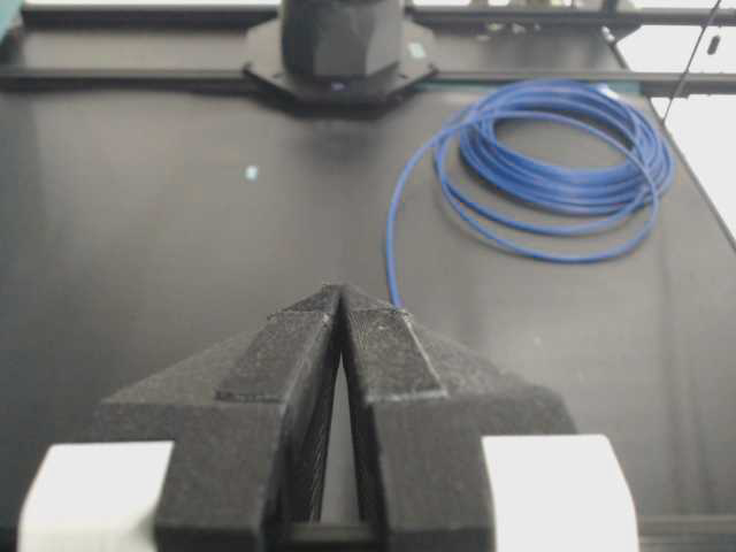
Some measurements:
If you stretched a string from the spot at (554, 89) straight to the spot at (160, 75), how long would it be?
a. 12.7 inches b. 7.9 inches
=> a.
Along the viewing direction, how far away is the spot at (462, 20)?
a. 38.7 inches b. 27.6 inches c. 19.6 inches d. 54.4 inches
=> b.
Please determine whether the spot at (591, 193) is closer to the camera than the spot at (529, 24).
a. No b. Yes
=> b.
Where along the depth axis is the spot at (554, 89), counting from the camera?
a. 46.2 inches b. 94.3 inches c. 22.7 inches
=> c.
i need the depth for the spot at (714, 94)
a. 24.1 inches b. 48.5 inches
=> a.
Tell me the distance between the camera and the spot at (439, 23).
a. 69.2 inches b. 43.7 inches c. 27.6 inches
=> c.
